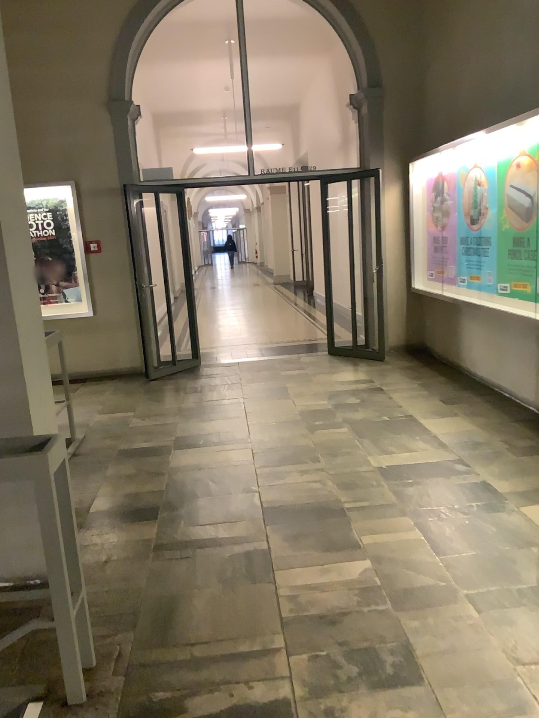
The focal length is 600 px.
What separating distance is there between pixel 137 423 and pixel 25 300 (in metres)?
2.46

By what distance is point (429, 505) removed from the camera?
3.26 metres

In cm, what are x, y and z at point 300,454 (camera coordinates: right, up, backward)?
(22, -71, -411)

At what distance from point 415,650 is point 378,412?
2856 millimetres

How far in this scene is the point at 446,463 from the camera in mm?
3820

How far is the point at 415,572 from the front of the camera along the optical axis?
2633mm

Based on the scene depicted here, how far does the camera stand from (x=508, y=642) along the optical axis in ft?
7.08

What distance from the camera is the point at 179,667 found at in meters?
2.15

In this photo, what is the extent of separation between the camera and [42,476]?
2018mm

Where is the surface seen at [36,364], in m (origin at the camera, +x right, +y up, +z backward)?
(-1.03, -0.06, -2.65)

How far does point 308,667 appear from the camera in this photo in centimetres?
211

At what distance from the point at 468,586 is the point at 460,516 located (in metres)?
0.64

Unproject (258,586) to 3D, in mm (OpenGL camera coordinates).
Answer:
(-44, -1028, -2621)

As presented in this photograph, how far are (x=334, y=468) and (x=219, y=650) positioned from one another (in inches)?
69.3

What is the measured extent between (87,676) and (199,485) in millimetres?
1629

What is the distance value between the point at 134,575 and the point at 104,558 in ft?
0.81

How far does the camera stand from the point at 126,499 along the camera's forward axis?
3.58 m

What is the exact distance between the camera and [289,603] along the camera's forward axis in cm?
248
